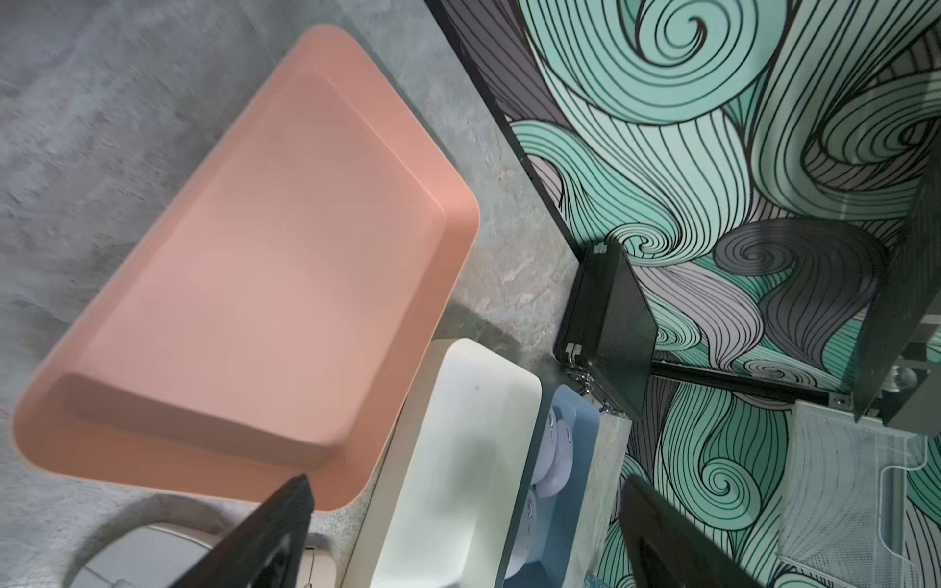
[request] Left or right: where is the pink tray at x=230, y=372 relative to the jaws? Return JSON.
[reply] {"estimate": "left"}
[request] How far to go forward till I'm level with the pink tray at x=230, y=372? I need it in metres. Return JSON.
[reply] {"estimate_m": 0.111}
